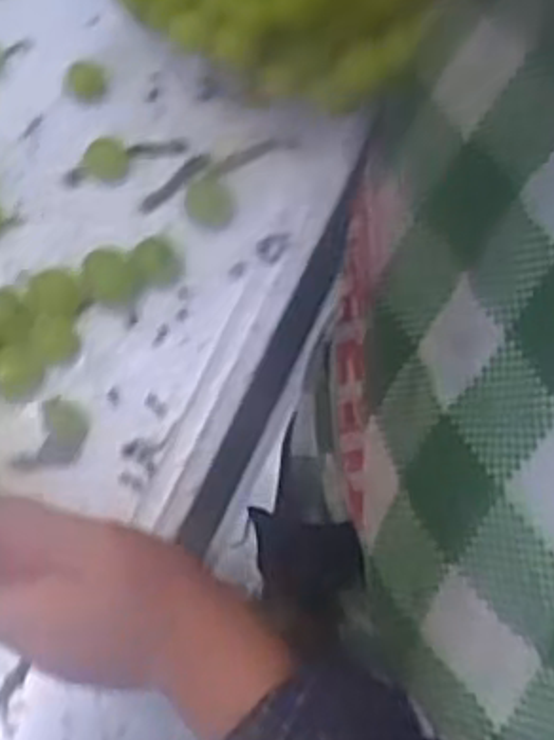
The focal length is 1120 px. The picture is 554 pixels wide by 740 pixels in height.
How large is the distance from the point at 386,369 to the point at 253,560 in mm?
228

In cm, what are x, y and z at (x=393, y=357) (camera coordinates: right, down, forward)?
(3.6, -0.5, 36.2)

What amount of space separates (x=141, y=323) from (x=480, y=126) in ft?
0.97

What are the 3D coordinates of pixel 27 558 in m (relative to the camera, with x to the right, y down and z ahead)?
(-0.107, 0.081, 0.485)

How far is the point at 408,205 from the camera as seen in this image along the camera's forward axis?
365 millimetres

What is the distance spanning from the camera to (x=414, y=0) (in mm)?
496

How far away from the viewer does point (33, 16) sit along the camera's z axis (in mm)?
625

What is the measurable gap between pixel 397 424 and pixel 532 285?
0.06m

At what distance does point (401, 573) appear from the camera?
342 millimetres

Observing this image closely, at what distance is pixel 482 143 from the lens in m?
0.34

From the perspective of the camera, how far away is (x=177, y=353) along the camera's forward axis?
598 millimetres

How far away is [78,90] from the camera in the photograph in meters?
0.61

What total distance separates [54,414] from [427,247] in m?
0.29

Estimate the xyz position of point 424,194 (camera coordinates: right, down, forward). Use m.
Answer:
(0.046, -0.056, 0.358)

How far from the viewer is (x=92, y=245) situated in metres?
0.62

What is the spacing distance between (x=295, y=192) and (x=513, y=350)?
0.31 metres

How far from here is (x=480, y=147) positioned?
1.111 ft

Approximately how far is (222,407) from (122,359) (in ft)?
0.23
